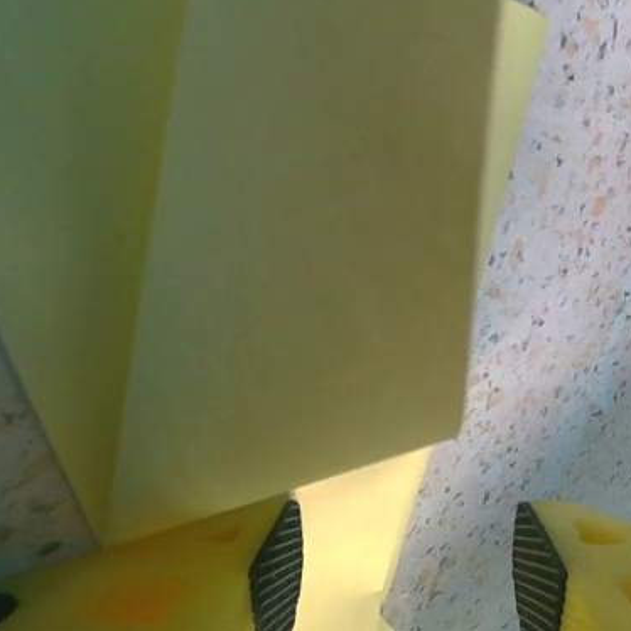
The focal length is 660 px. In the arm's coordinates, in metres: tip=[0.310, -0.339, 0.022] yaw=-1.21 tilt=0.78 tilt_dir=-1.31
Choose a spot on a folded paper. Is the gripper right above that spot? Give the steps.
Folded paper: at (311, 188)
Going straight down, the gripper lands at: (349, 481)
Gap right in the picture: about -0.002 m
Gap up in the picture: about 0.049 m
Picture right, in the arm's axes = (cos(yaw), sin(yaw)) = (cos(-1.21), sin(-1.21)) = (0.353, -0.936)
Picture up, in the arm's axes = (-sin(yaw), cos(yaw)) = (0.936, 0.353)
Move = gap right * picture right + gap up * picture up = -0.002 * (0.353, -0.936) + 0.049 * (0.936, 0.353) = (0.045, 0.019) m
Target = tip + move = (0.310, -0.339) + (0.045, 0.019) = (0.355, -0.320) m
Distance to move = sqrt(0.045^2 + 0.019^2) = 0.049 m
Lined up (within 0.02 m)? 0.049 >= 0.02, so no
